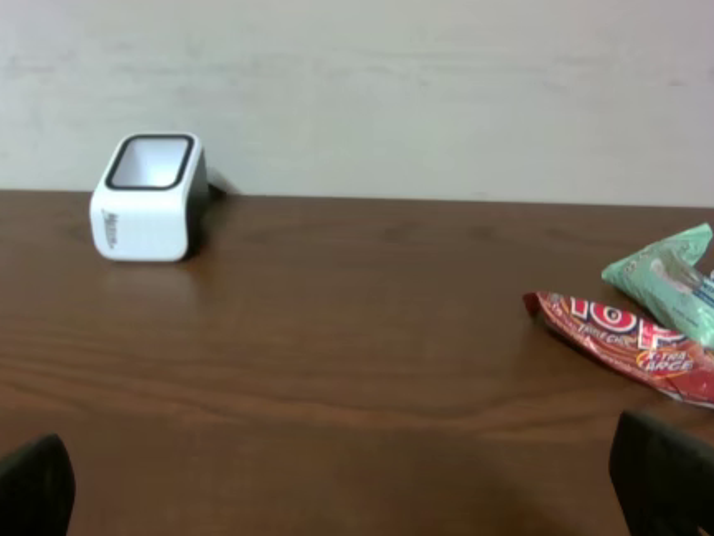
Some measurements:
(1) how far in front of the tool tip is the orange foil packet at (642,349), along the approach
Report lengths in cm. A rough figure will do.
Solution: about 23 cm
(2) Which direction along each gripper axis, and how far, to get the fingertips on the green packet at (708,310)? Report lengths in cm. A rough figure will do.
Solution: right: 26 cm, down: 10 cm, forward: 25 cm
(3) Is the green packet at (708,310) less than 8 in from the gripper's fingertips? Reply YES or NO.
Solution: NO
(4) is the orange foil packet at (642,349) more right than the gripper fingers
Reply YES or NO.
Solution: YES
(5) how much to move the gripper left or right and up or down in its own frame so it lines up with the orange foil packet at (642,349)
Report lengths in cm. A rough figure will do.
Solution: right: 21 cm, down: 12 cm
